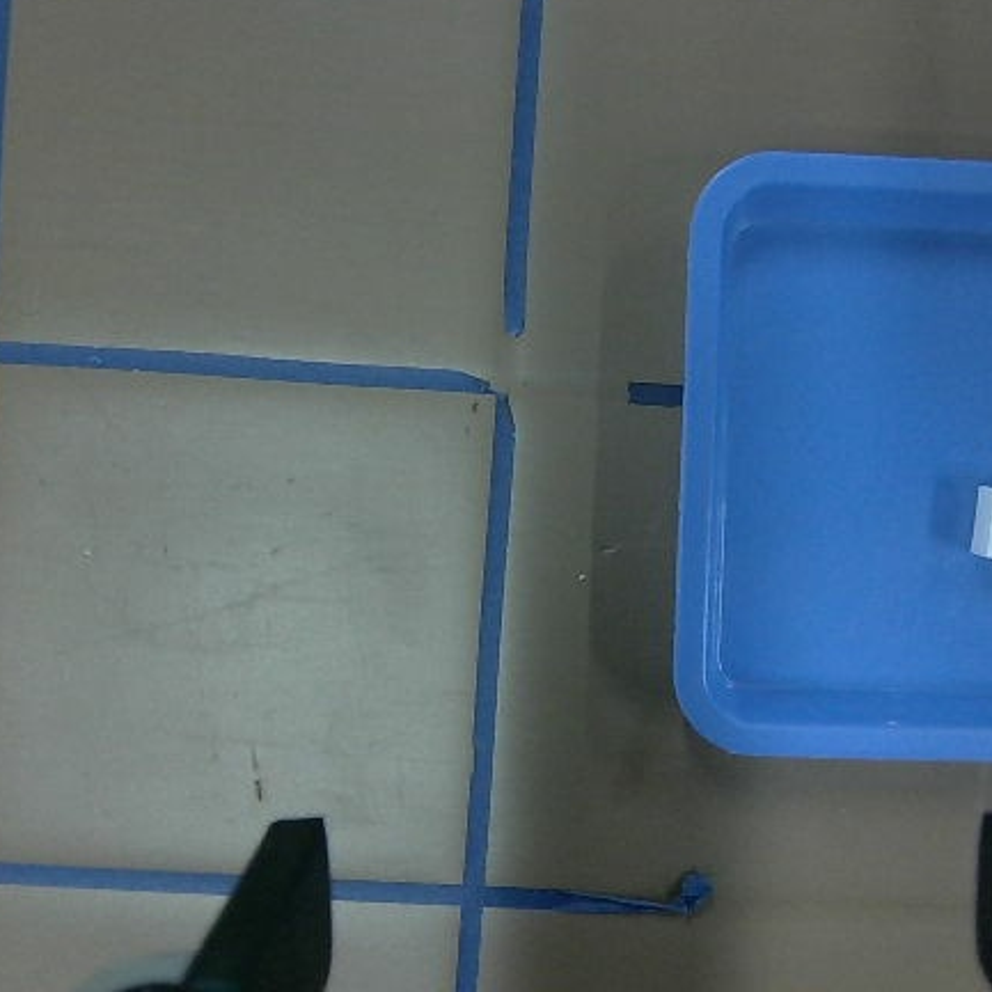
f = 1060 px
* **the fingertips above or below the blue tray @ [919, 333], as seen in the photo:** below
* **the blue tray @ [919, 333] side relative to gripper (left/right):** right
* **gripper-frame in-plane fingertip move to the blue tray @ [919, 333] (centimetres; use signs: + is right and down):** 14.8, -7.2
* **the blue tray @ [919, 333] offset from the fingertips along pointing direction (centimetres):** 35.6
